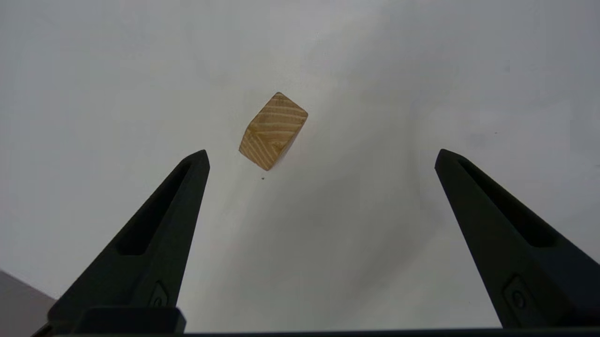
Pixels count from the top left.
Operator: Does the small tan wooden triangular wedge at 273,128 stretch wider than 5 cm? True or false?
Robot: False.
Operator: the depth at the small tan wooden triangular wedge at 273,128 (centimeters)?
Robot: 17.9 cm.
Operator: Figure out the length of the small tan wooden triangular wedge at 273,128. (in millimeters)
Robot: 46 mm.
